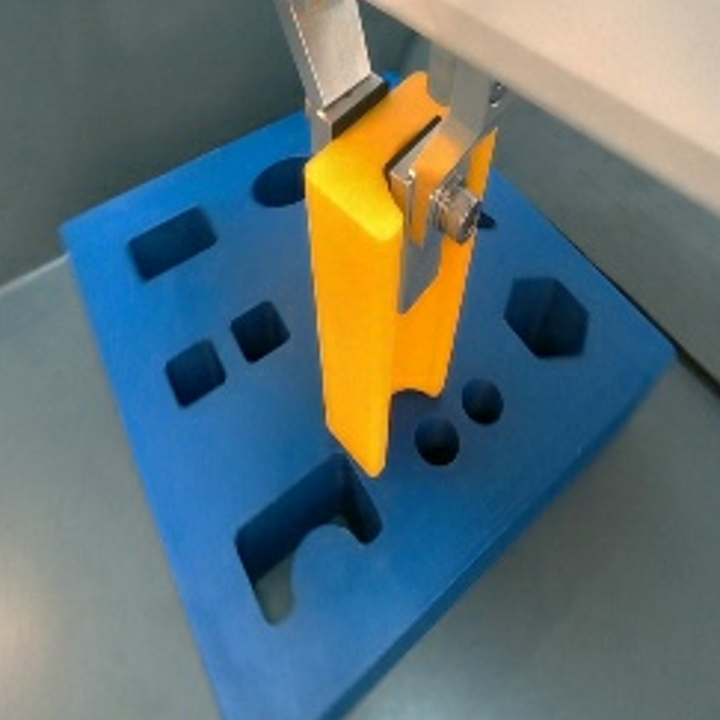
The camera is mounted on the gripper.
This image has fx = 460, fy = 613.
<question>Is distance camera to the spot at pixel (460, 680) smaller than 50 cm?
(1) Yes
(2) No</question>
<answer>1</answer>
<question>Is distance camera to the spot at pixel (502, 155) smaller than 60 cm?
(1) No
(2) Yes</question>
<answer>2</answer>
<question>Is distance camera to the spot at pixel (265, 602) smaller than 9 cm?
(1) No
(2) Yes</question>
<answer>1</answer>
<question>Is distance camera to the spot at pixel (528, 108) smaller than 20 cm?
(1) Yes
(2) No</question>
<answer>2</answer>
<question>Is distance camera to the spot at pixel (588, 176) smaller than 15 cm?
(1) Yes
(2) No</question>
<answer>2</answer>
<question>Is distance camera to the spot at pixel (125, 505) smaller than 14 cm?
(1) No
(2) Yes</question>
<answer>1</answer>
